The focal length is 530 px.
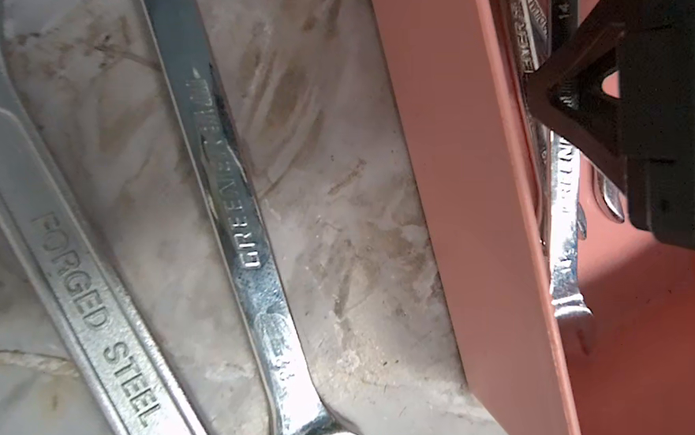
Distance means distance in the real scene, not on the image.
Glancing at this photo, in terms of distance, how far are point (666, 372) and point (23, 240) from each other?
9.41 inches

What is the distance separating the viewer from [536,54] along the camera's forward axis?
21.0 centimetres

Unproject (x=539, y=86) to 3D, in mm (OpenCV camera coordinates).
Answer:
(72, -46, 190)

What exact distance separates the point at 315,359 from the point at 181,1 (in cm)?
12.8

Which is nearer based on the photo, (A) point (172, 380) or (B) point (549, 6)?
(A) point (172, 380)

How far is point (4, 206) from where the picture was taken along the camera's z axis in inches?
6.70

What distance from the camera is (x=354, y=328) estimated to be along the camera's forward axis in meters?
0.212

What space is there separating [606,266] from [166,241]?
0.625 feet

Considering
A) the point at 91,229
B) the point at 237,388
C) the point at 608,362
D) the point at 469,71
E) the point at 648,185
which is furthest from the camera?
the point at 608,362

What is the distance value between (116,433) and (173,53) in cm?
11.8

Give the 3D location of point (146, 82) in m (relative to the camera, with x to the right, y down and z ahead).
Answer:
(-0.065, -0.042, 0.182)

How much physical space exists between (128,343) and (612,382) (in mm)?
187

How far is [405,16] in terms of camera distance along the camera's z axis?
0.564ft

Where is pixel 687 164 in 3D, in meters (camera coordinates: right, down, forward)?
(0.073, -0.011, 0.107)

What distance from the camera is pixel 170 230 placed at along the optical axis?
189mm

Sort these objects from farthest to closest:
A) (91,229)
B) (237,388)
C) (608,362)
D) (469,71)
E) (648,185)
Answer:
1. (608,362)
2. (237,388)
3. (91,229)
4. (469,71)
5. (648,185)

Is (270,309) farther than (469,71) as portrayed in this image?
Yes

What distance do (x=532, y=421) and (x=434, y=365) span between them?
0.061 meters

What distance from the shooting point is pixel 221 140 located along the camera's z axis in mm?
185

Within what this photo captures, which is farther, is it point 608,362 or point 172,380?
point 608,362

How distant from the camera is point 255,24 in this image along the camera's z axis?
0.190 m

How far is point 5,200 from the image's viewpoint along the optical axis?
17.0 centimetres

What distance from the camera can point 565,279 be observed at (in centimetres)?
22.4
